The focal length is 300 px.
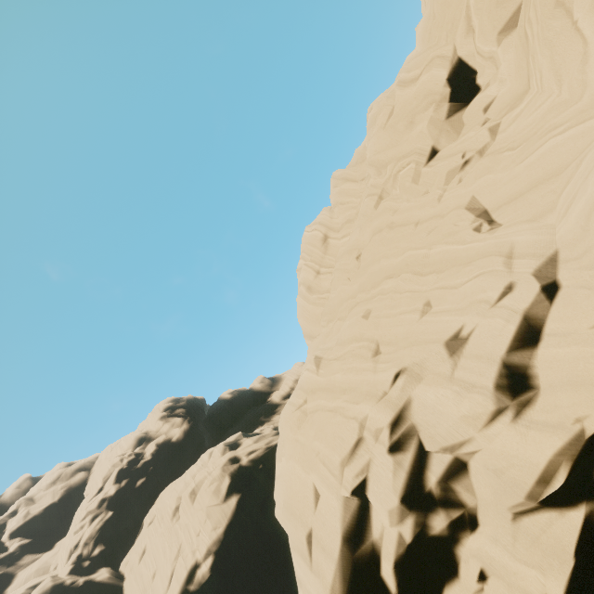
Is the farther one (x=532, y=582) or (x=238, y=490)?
(x=238, y=490)

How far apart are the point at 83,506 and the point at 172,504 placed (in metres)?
24.2

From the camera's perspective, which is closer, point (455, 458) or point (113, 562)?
point (455, 458)

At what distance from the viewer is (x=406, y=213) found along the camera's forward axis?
53.5 feet

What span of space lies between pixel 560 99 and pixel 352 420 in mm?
13924

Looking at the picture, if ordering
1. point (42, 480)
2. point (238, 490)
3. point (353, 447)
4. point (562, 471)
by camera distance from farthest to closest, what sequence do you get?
1. point (42, 480)
2. point (238, 490)
3. point (353, 447)
4. point (562, 471)

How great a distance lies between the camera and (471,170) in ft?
46.0

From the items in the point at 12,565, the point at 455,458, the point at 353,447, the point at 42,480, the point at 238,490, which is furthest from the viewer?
the point at 42,480

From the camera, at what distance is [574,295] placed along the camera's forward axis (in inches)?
320

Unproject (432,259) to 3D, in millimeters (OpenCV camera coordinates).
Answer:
(5851, -1618, 12781)

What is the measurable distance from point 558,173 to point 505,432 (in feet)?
29.2

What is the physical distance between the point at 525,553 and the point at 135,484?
7090 centimetres

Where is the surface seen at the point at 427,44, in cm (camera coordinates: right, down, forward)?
(739, -1433, 1683)

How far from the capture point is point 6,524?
63.5 m

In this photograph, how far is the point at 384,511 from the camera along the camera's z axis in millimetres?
9141

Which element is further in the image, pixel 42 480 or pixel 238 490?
pixel 42 480

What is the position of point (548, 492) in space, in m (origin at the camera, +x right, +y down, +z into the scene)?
(5.93, 4.60, 6.99)

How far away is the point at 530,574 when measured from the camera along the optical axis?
728 cm

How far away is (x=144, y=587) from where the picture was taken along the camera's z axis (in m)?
42.8

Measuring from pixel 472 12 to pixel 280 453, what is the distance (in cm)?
2208

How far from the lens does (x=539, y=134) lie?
451 inches

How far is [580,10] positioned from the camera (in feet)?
30.9

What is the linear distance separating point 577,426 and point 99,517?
241 feet
